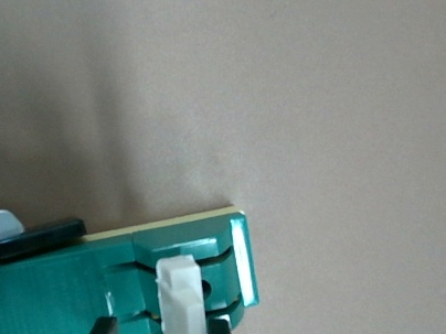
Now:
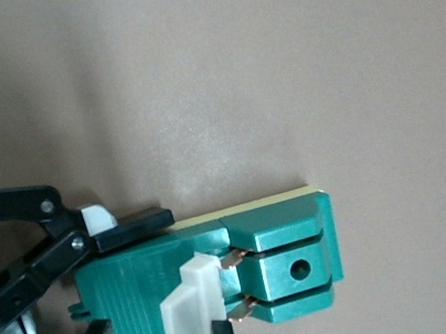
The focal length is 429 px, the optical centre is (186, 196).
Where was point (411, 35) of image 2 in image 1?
[344, 63]
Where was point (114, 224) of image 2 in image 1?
[20, 230]
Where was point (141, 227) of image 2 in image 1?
[47, 235]
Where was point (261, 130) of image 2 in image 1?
[186, 147]
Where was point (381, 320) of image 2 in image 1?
out of view
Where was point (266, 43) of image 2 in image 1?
[195, 61]
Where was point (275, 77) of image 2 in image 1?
[203, 96]
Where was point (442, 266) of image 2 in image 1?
[372, 298]
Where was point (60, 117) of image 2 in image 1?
out of view
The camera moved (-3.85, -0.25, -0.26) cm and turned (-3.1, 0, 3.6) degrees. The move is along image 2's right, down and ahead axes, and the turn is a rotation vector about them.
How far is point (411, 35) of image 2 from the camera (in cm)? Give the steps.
Same point in image 1: (344, 63)
Lens distortion: small
With the camera's turn undone = (344, 63) rotated by (3.1, 0, -3.6) degrees = (337, 27)
Disparity in x = 337 - 411 = -74 px
Pixels from centre = 337 - 186 = 151 px
Depth = (focal length * move right - pixels from centre * move ahead) / disparity = (429 * (-3.85) - 151 * (-0.26)) / (-74) = (-1651.65 - (-39.26)) / (-74) = -1612.39 / (-74) = 21.8 cm
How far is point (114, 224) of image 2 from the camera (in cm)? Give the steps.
Same point in image 1: (20, 230)
Lens distortion: small
With the camera's turn undone = (20, 230) rotated by (3.1, 0, -3.6) degrees = (22, 217)
Disparity in x = 22 - 114 = -92 px
Pixels from centre = 22 - 186 = -164 px
Depth = (focal length * move right - pixels from centre * move ahead) / disparity = (429 * (-3.85) - (-164) * (-0.26)) / (-92) = (-1651.65 - 42.64) / (-92) = -1694.29 / (-92) = 18.4 cm
